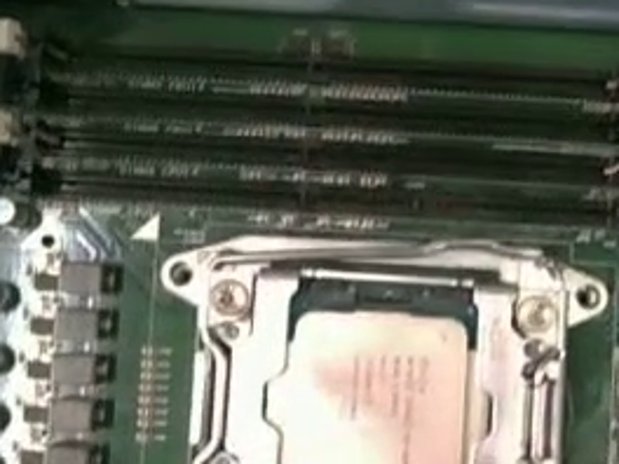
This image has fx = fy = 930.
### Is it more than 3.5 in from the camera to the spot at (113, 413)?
Yes.

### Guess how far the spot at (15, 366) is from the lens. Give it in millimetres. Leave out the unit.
220

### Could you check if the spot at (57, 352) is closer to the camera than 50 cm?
Yes.

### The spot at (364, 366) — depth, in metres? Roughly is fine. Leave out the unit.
0.21

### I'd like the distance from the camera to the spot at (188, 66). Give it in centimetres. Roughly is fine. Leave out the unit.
22

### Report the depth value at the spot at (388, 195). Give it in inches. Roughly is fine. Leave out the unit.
8

